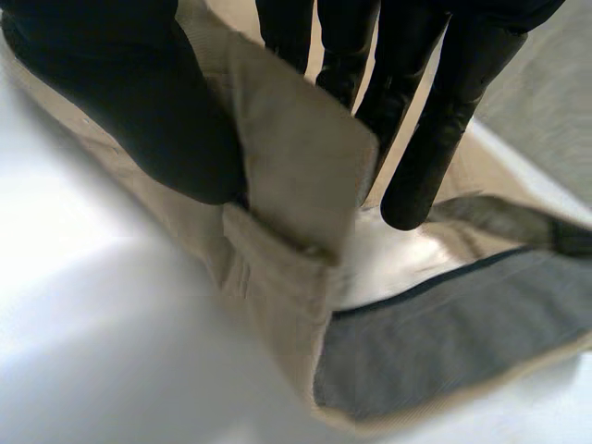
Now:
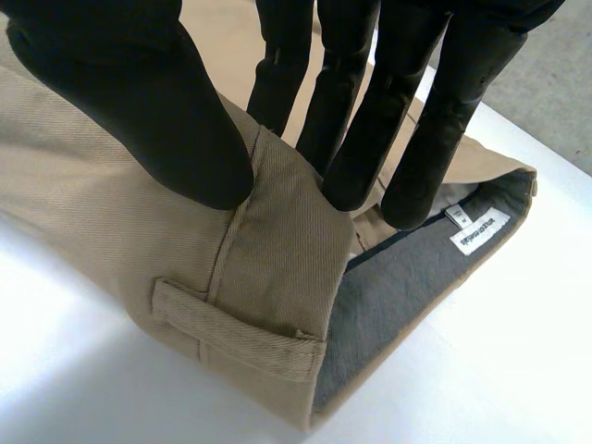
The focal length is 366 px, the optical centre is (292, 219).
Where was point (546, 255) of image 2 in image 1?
out of view
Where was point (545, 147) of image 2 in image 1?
out of view
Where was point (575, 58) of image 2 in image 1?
out of view
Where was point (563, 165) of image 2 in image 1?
out of view
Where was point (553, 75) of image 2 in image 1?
out of view
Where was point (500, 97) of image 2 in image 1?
out of view
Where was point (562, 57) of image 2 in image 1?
out of view
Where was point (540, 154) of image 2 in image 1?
out of view
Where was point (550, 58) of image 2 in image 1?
out of view
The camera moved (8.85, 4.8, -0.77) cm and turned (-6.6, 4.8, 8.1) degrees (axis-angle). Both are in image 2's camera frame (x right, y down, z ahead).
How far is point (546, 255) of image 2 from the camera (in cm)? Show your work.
Match in image 1: out of view, so can't triangulate
Estimated depth ≈ 38.8 cm
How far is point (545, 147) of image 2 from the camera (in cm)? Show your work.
Match in image 1: out of view, so can't triangulate
Estimated depth ≈ 57.9 cm
